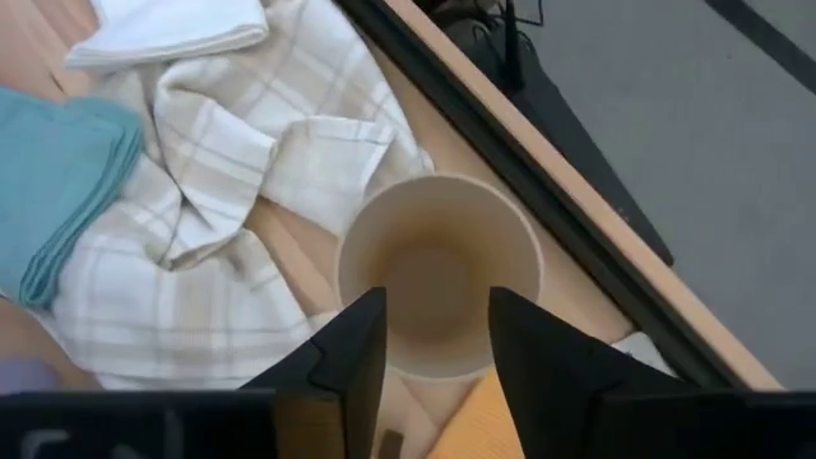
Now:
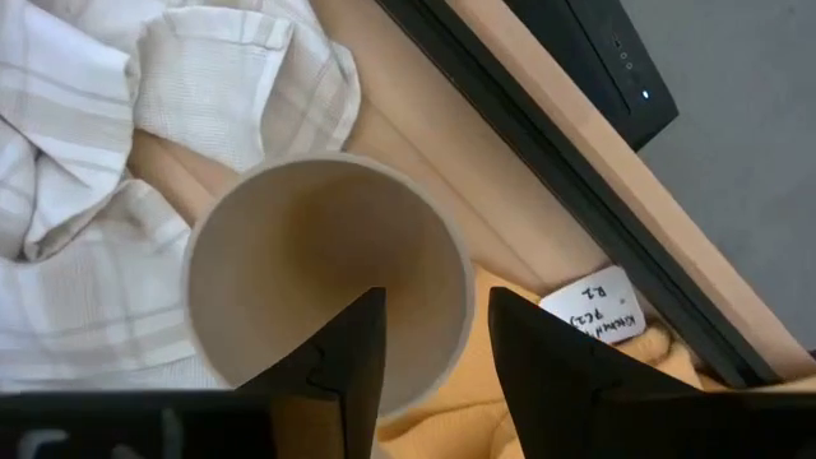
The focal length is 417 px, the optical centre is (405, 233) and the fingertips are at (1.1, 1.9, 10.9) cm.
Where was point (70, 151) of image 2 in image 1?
[208, 201]
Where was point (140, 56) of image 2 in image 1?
[280, 145]
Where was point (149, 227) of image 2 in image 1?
[250, 269]
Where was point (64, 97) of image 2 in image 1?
[219, 163]
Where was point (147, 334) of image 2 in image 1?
[239, 347]
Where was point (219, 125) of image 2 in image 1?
[326, 196]
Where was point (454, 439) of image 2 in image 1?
out of view
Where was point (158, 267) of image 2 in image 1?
[252, 299]
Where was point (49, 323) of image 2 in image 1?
[172, 321]
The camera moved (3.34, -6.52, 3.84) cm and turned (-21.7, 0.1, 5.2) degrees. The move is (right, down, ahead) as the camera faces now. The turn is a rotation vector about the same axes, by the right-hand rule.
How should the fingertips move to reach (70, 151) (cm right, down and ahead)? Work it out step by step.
Same point in image 1: (208, 201)
Lens distortion: small
With the camera's turn undone = (208, 201) rotated by (21.7, -0.1, -5.2) degrees = (177, 50)
Parallax in x = 177 - 70 = 107 px
Pixels from centre = 177 - 405 = -228 px
Depth = (focal length × move right - pixels from centre × move ahead) / parallax = (417 × 3.34 - (-228) × 3.84) / 107 = (1392.78 - (-875.52)) / 107 = 2268.3 / 107 = 21.2 cm
Right of the camera ≈ -17.2 cm
Down from the camera ≈ -4.2 cm
Offset = (right, down, depth) - fingertips = (-17.2, -4.2, 21.2) - (1.1, 1.9, 10.9) = (-18.3, -6.1, 10.3) cm
Between the fingers? no
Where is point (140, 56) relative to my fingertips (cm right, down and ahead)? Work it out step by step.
Same point in image 1: (280, 145)
Lens distortion: small
With the camera's turn undone = (280, 145) rotated by (21.7, -0.1, -5.2) degrees = (241, -29)
Parallax in x = 241 - 140 = 101 px
Pixels from centre = 241 - 405 = -164 px
Depth = (focal length × move right - pixels from centre × move ahead) / parallax = (417 × 3.34 - (-164) × 3.84) / 101 = (1392.78 - (-629.76)) / 101 = 2022.54 / 101 = 20.0 cm
Right of the camera = (x - centre x) × depth / focal length = (140 - 405) × 20.0 / 417 = -12.7 cm
Down from the camera = (y - centre y) × depth / focal length = (56 - 233) × 20.0 / 417 = -8.5 cm
Offset = (right, down, depth) - fingertips = (-12.7, -8.5, 20.0) - (1.1, 1.9, 10.9) = (-13.8, -10.4, 9.1) cm
Between the fingers? no
